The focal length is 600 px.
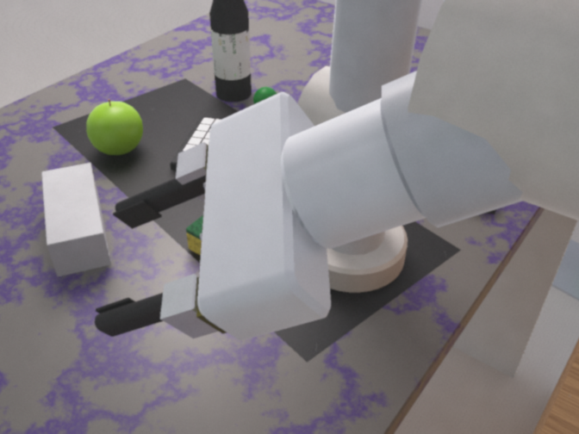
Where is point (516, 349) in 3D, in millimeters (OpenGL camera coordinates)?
(568, -331, -1526)

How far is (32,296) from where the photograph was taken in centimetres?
65.6

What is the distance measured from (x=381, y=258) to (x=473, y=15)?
1.429 ft

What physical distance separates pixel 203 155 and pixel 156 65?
0.797 meters

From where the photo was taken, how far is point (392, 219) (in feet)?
0.923

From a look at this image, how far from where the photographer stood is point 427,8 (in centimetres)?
119.6

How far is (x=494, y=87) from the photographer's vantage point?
0.234 meters

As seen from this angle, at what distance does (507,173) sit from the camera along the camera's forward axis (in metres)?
0.249

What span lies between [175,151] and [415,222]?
0.360 m

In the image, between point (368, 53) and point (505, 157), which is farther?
point (368, 53)

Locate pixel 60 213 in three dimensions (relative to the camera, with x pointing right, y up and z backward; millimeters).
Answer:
(-263, 3, -687)

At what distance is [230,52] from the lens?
933 mm

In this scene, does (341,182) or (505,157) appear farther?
(341,182)

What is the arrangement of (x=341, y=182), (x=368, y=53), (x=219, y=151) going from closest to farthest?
(x=341, y=182) < (x=219, y=151) < (x=368, y=53)

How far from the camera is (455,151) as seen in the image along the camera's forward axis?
0.249m

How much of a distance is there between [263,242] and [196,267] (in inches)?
16.70

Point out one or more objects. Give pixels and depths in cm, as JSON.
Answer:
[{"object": "box", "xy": [74, 220], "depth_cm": 67.9}]

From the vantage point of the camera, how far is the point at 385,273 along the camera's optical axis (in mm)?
653
